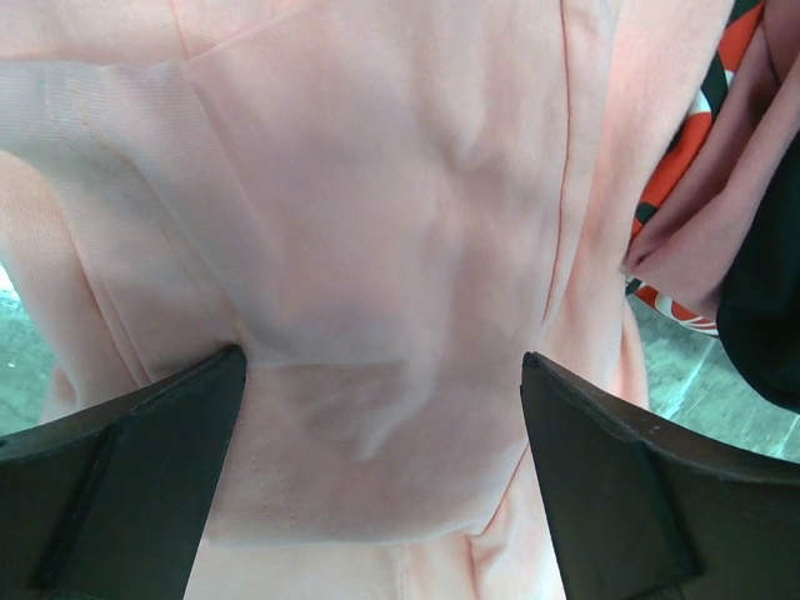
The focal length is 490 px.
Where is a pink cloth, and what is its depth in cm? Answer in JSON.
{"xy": [376, 194], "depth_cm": 14.1}
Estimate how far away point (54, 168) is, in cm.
11.4
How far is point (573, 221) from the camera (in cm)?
16.4
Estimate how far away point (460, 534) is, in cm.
20.9
